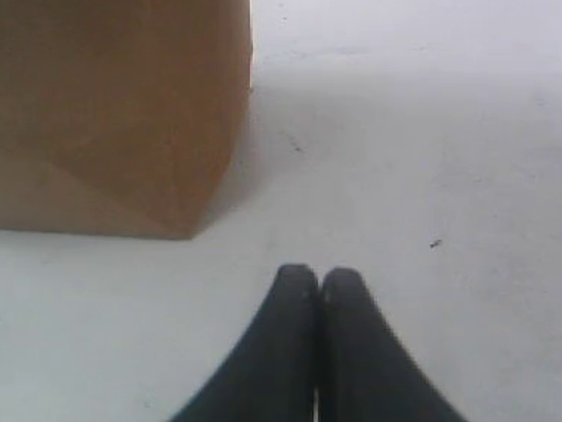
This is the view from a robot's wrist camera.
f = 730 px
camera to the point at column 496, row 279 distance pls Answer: About 0.335 m.
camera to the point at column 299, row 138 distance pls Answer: About 0.425 m.
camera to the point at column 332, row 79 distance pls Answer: About 0.469 m.
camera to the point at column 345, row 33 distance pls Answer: About 0.512 m.
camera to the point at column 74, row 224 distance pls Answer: About 0.368 m.
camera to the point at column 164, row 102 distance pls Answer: About 0.320 m.
